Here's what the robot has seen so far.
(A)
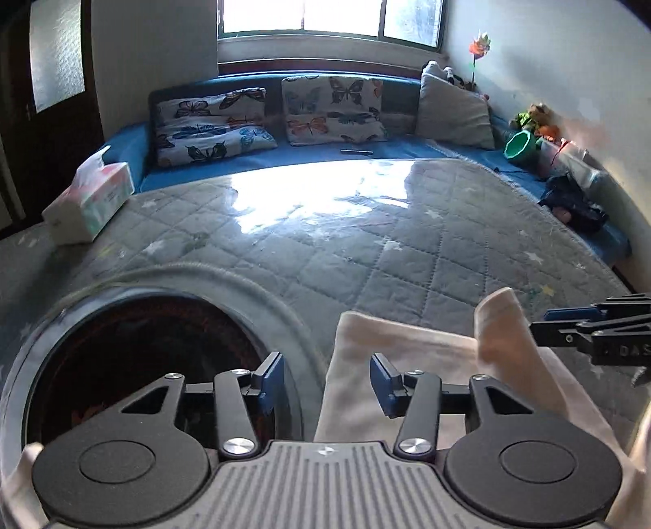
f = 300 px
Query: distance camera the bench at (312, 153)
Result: 1386 millimeters.
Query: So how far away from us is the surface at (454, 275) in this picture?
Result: 282 millimeters.
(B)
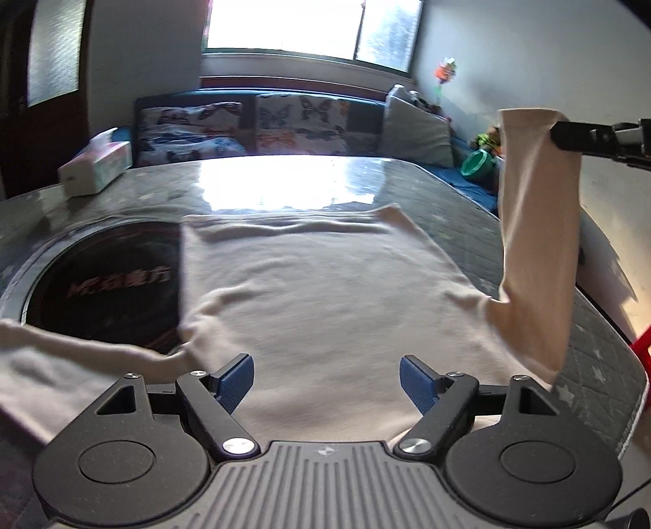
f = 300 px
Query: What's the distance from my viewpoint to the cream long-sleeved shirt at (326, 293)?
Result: 261 millimeters.
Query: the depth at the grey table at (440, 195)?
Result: 541 millimeters.
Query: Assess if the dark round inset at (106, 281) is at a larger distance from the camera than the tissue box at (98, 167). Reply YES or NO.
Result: NO.
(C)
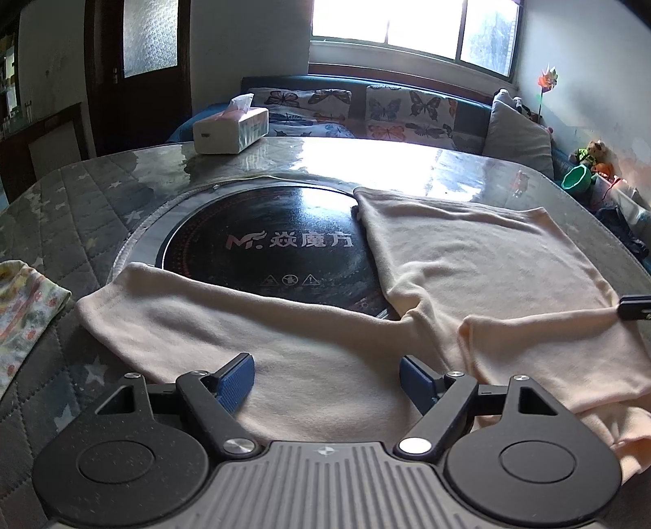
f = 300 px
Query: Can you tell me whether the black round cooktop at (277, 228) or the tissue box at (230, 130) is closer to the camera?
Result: The black round cooktop.
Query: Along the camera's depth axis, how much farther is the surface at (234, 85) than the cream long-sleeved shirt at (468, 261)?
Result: 1352 millimeters.
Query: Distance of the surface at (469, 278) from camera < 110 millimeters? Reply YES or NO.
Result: NO.
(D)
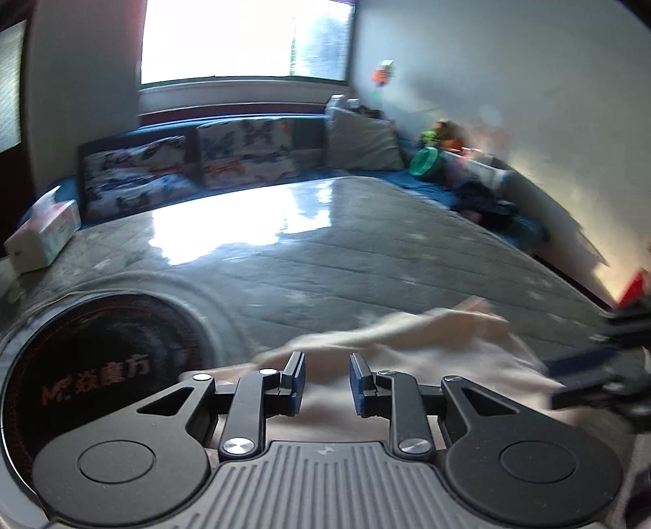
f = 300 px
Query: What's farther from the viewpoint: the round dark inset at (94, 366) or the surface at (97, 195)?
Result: The surface at (97, 195).
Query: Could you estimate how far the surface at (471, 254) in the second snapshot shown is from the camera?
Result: 376 millimeters.
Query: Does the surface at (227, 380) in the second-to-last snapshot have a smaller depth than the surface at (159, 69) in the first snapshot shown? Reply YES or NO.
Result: YES.
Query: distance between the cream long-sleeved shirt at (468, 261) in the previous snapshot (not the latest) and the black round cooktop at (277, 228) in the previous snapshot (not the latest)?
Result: 185 millimeters.
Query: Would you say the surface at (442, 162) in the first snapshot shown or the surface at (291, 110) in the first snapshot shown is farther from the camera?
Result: The surface at (291, 110) in the first snapshot shown.
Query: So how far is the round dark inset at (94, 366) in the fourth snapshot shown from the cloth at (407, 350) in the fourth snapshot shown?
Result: 271 millimeters.
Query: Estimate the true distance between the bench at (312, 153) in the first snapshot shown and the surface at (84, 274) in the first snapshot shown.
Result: 1313 millimeters.
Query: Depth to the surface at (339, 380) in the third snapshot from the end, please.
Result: 196 millimeters.
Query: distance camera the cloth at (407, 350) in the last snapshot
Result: 229 millimeters.
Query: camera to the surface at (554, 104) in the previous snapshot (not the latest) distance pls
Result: 1731 millimeters.
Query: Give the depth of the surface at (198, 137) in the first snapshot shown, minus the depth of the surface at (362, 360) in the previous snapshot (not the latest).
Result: 1113 millimeters.
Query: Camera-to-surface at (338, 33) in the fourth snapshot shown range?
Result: 2411 millimeters.
